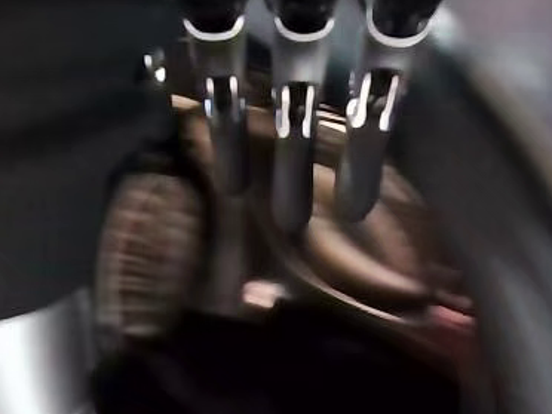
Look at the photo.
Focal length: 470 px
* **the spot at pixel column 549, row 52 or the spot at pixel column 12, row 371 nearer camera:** The spot at pixel column 12, row 371
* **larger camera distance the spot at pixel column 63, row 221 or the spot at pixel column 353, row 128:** The spot at pixel column 353, row 128
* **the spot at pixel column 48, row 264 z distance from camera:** 7.2 cm
